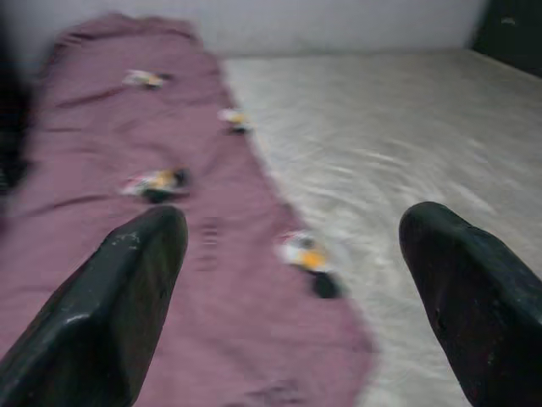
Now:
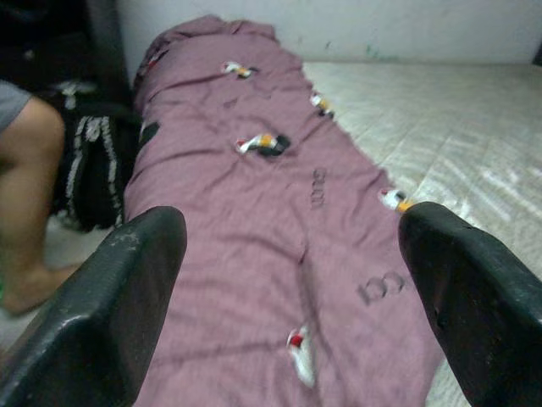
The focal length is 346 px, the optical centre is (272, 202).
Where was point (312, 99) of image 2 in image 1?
[224, 114]
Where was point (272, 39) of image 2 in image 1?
[187, 37]
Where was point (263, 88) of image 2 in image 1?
[172, 102]
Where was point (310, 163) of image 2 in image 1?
[205, 205]
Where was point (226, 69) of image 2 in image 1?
[129, 80]
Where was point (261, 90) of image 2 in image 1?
[168, 104]
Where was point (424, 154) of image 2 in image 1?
[344, 175]
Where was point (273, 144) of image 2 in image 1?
[166, 184]
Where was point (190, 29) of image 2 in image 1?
[89, 30]
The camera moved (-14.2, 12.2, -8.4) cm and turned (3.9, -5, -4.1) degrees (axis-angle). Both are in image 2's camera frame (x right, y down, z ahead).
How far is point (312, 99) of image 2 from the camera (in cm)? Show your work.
In image 1: (224, 114)
Lens distortion: small
Corrected for the turn = (224, 114) rotated by (-3.9, 5, 4.1) degrees = (260, 137)
Parallax in x = 260 − 312 = -52 px
Pixels from centre = 260 − 272 = -12 px
Depth = (focal length × move right − pixels from centre × move ahead) / parallax = (346 × (-14.2) − (-12) × (-8.4)) / (-52) = (-4913.2 − 100.8) / (-52) = -5014 / (-52) = 96.4 cm
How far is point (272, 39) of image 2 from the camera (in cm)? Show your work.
In image 1: (187, 37)
Lens distortion: small
Corrected for the turn = (187, 37) rotated by (-3.9, 5, 4.1) degrees = (231, 63)
Parallax in x = 231 − 272 = -41 px
Pixels from centre = 231 − 272 = -41 px
Depth = (focal length × move right − pixels from centre × move ahead) / parallax = (346 × (-14.2) − (-41) × (-8.4)) / (-41) = (-4913.2 − 344.4) / (-41) = -5257.6 / (-41) = 128.2 cm
